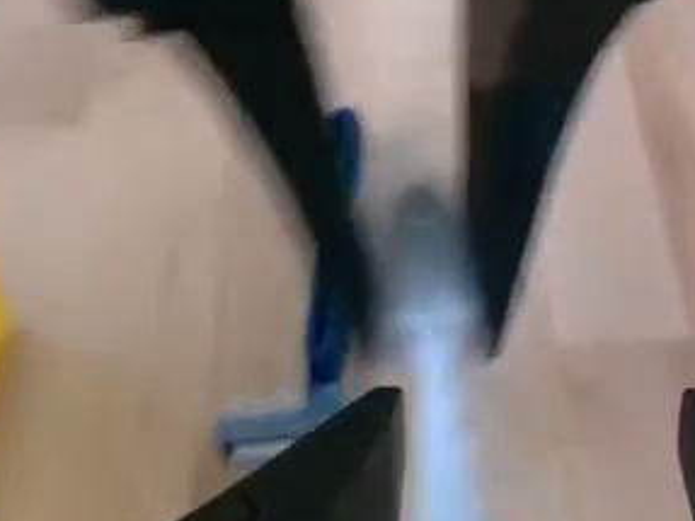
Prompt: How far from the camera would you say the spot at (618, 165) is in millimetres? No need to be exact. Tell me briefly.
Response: Roughly 245mm from the viewpoint.

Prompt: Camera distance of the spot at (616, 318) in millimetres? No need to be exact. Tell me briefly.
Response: 214mm, roughly.

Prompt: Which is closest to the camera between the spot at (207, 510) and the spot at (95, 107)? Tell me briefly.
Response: The spot at (207, 510), it seems.

